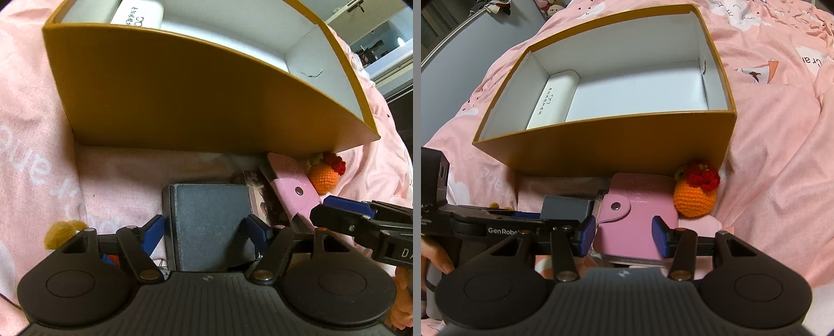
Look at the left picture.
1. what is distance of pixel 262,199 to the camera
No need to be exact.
18 cm
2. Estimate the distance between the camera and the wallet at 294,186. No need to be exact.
17 cm
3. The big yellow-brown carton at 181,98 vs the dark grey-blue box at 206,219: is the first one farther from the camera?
no
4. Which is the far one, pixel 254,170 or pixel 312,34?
pixel 312,34
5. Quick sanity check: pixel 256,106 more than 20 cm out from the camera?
no
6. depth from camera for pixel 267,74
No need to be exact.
7 cm
